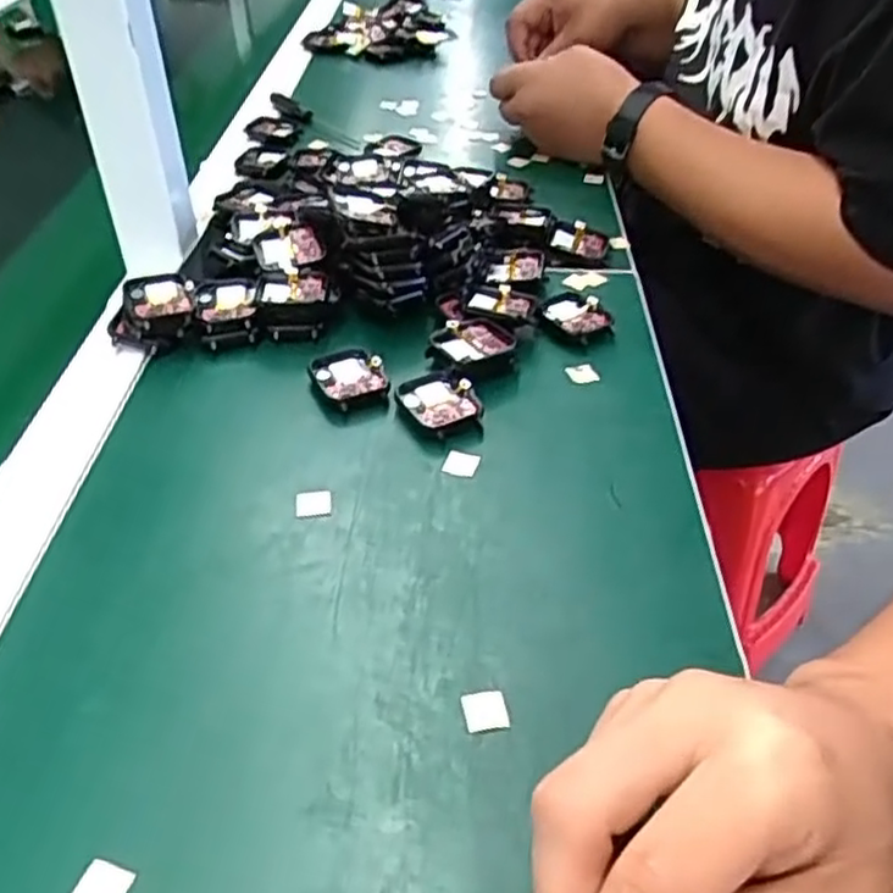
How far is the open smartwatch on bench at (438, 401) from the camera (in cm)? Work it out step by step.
Opposite edges: (397, 405), (482, 405)
Physical span ≈ 4.6 cm
Span in the image = 482 - 397 = 85 px
Focal length ≈ 840 px
Depth = focal length * physical span / span in the image = 840 * 4.6 / 85 = 45.5 cm
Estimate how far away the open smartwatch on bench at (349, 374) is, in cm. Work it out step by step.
Opposite edges: (313, 386), (384, 368)
Physical span ≈ 4.1 cm
Span in the image = sqrt((384 - 313)^2 + (386 - 368)^2) = 73 px
Depth = focal length * physical span / span in the image = 840 * 4.1 / 73 = 47.2 cm
